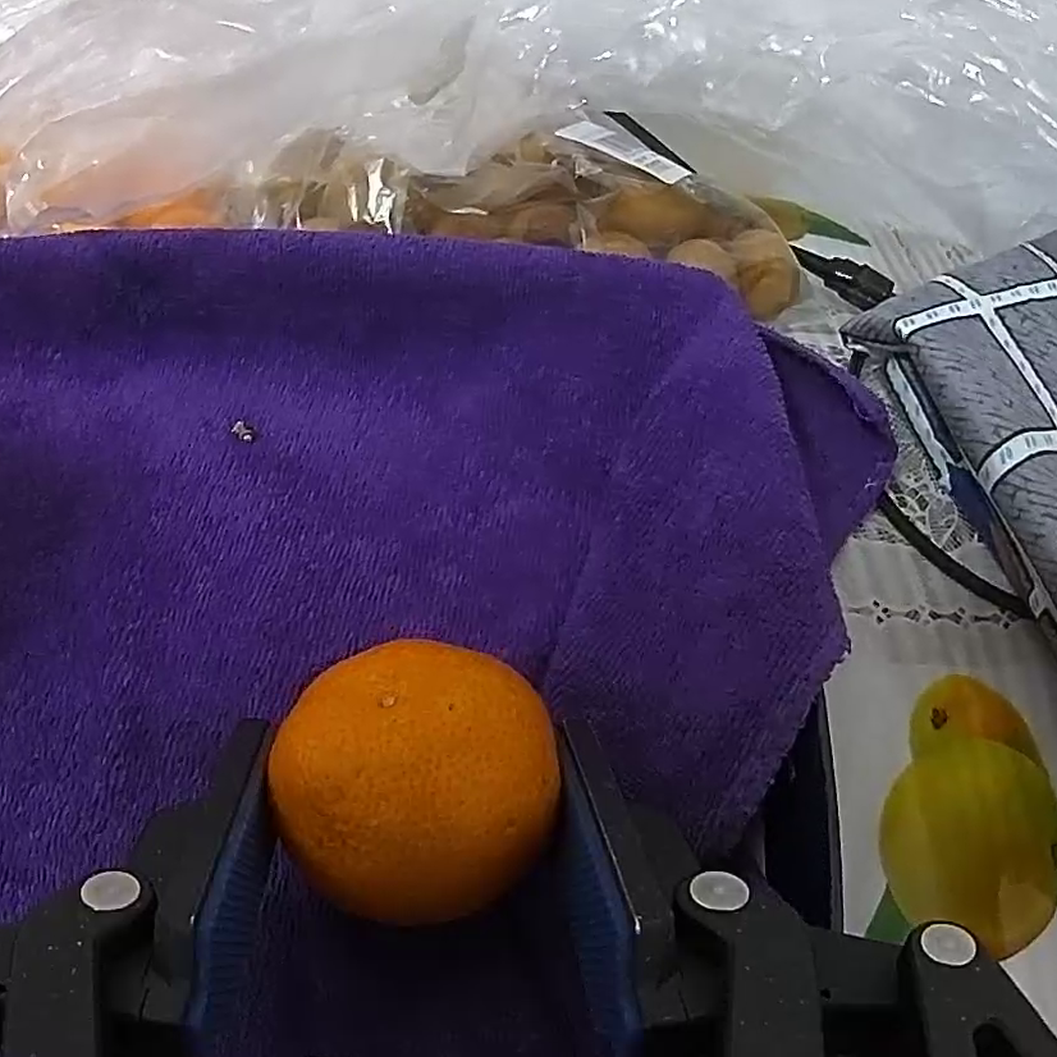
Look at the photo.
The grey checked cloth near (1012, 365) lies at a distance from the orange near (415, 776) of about 0.170 m.
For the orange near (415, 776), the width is 0.038 m.
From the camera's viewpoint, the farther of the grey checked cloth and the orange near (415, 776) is the grey checked cloth.
